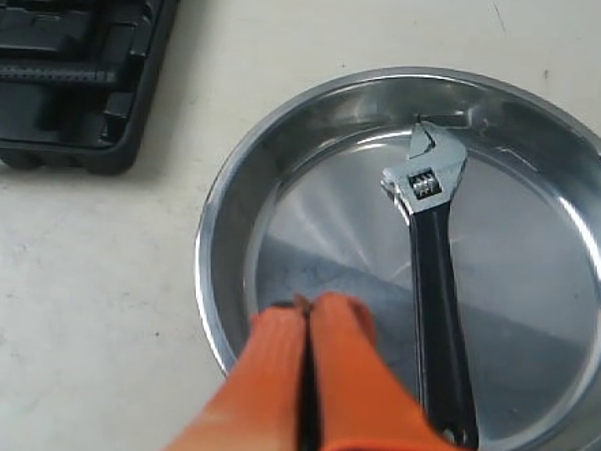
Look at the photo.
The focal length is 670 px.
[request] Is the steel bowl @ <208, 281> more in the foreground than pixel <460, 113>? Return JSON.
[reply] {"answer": true}
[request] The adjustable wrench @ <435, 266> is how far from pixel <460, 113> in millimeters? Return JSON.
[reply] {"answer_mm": 104}
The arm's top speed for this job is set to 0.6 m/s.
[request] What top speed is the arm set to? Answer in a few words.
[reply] 0.6 m/s
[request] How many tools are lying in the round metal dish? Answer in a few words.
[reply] Just one
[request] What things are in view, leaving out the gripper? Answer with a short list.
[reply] Metal dish, adjustable wrench, black plastic object, pale tabletop
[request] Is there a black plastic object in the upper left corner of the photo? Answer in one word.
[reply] Yes
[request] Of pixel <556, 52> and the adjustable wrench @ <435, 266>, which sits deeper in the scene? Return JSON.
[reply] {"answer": "pixel <556, 52>"}
